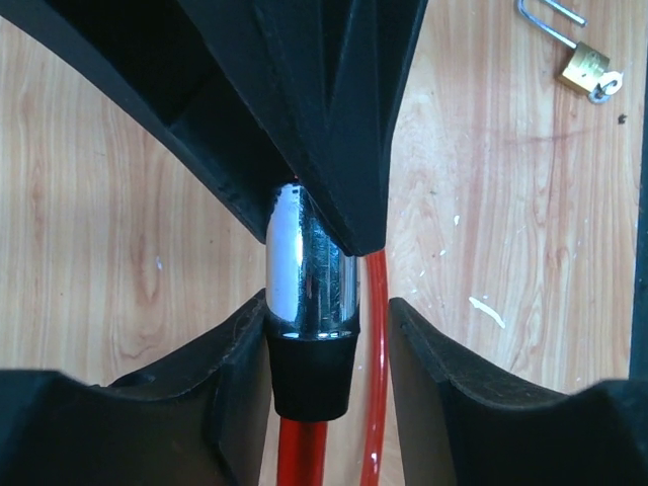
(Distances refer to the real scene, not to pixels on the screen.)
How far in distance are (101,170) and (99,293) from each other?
0.09 m

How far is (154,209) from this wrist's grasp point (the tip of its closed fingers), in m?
0.22

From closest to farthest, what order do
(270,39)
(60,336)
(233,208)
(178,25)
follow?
1. (270,39)
2. (178,25)
3. (233,208)
4. (60,336)

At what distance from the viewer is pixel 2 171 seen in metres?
0.32

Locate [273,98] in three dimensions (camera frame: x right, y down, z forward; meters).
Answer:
(-0.009, -0.025, 0.076)

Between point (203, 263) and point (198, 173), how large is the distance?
22.1cm

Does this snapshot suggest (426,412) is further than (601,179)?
No

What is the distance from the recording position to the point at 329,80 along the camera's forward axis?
8.5 cm

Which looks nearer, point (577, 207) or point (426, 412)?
point (426, 412)

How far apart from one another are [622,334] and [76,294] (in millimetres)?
405

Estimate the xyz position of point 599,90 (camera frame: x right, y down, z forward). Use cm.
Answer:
(20.4, -11.2, 31.6)

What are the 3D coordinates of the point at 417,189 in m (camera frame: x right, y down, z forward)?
(0.068, -0.039, 0.319)

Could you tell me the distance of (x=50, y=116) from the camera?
12.53 inches

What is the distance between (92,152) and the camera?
318 mm

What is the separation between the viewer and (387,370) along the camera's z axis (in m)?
0.32

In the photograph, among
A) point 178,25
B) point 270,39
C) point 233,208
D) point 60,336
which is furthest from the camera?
point 60,336

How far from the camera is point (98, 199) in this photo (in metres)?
0.32

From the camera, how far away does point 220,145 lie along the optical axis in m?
0.10

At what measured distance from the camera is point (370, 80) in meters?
0.09

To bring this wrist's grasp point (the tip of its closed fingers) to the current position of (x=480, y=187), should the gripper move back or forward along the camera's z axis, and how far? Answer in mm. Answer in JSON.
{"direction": "forward", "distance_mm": 170}

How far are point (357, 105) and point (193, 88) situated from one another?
0.04m

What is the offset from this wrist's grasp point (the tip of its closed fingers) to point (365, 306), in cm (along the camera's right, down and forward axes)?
(2.7, 2.6, 17.0)

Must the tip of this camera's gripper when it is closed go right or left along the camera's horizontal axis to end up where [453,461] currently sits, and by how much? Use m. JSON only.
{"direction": "right", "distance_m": 0.017}

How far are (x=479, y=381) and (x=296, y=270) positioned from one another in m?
0.05

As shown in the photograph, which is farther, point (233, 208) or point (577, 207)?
point (577, 207)

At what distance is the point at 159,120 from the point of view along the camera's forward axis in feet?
0.31

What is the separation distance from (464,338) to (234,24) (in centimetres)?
29.7
